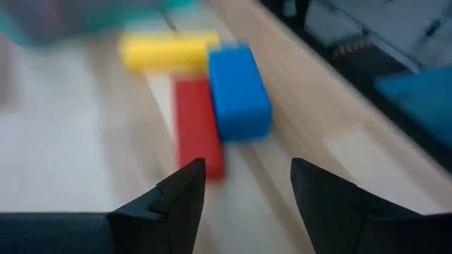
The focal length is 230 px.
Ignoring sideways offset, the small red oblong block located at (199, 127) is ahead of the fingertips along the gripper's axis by 33 mm.
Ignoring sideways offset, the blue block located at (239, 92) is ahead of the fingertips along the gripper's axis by 39 mm.
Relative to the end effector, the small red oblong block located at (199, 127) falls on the left.
